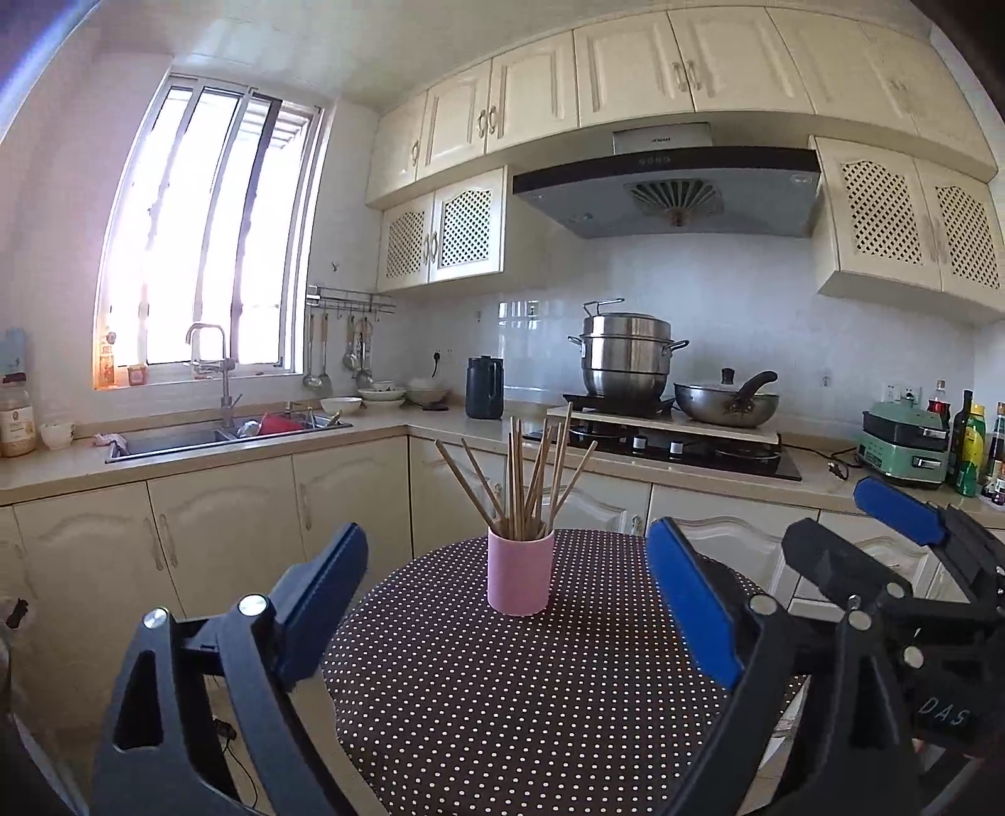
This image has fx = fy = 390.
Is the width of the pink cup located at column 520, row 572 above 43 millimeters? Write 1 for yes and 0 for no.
1
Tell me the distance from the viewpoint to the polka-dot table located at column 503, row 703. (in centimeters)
Depth: 29.4 centimeters.
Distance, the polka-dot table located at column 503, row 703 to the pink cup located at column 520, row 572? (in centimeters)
The distance is about 16.6 centimeters.
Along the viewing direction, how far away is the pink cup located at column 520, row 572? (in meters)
Its depth is about 0.432 meters.
